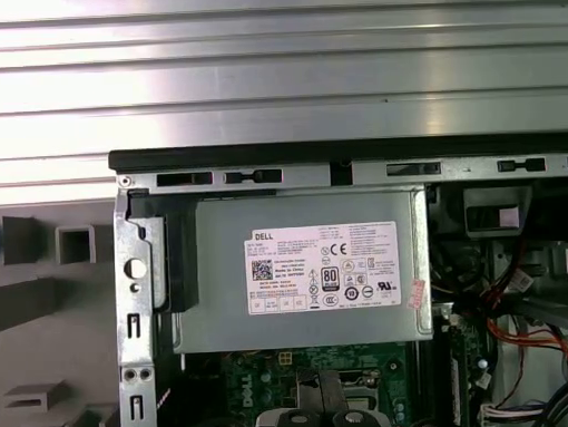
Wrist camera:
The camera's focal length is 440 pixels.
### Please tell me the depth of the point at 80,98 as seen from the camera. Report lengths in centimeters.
38.4 cm.

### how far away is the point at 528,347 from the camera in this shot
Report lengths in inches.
Roughly 13.9 in from the viewpoint.

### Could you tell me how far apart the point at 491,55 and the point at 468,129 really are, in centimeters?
About 7.1 cm, straight-line.

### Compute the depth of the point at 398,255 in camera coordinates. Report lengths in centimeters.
22.2 cm.

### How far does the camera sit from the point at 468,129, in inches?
I'd say 15.1 in.

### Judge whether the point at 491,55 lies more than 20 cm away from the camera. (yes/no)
yes

